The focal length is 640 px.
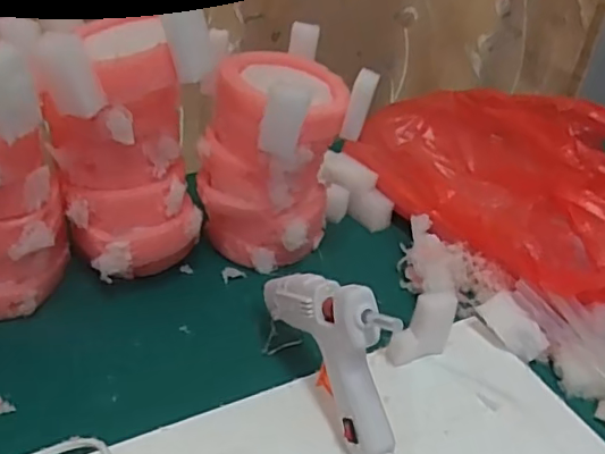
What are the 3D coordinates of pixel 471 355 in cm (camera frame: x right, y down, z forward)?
(12.6, 9.6, 48.0)

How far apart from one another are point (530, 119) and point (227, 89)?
0.281m

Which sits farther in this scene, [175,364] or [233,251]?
[233,251]

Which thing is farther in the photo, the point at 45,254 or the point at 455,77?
the point at 455,77

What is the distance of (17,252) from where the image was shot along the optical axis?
17.33 inches

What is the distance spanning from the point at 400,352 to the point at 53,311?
0.265 m

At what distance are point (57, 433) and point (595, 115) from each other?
486 millimetres

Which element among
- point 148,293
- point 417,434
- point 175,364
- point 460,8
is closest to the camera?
point 417,434

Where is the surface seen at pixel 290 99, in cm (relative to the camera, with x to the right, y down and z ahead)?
(-0.9, -8.8, 43.9)

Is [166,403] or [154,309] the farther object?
[154,309]

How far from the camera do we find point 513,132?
1.952ft

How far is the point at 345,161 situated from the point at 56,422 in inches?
13.71

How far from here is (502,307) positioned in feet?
1.602

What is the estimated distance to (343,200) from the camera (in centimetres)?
61.4

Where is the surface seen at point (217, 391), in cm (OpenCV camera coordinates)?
(-6.0, 11.6, 45.1)

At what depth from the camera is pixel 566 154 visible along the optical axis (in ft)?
1.796

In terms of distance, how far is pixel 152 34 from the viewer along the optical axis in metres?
0.416

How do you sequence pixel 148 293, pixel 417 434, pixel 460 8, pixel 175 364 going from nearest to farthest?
pixel 417 434 → pixel 175 364 → pixel 148 293 → pixel 460 8

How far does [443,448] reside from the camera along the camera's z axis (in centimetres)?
41.2

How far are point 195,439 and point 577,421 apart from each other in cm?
25.7

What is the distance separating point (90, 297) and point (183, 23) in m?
0.228

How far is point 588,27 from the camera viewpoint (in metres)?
0.902

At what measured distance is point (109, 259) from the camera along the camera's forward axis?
486mm
